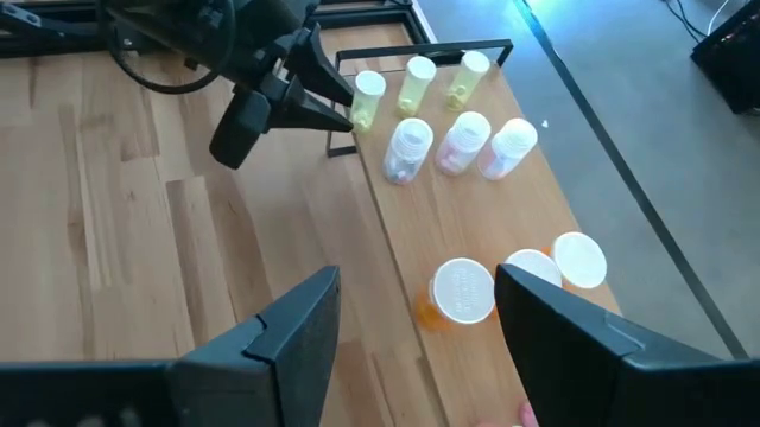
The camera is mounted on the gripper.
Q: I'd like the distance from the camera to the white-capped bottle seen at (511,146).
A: About 34.5 cm.
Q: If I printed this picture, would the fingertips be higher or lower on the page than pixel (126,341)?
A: Higher.
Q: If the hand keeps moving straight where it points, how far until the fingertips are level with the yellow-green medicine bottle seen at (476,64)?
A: About 29.6 cm.
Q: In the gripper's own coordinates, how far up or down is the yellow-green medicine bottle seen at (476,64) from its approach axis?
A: Up 6.0 cm.
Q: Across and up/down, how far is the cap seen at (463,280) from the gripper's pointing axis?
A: Right 4.2 cm and down 8.2 cm.
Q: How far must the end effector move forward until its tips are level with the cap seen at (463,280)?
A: About 13.7 cm.
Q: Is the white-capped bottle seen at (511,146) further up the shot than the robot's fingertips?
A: Yes.
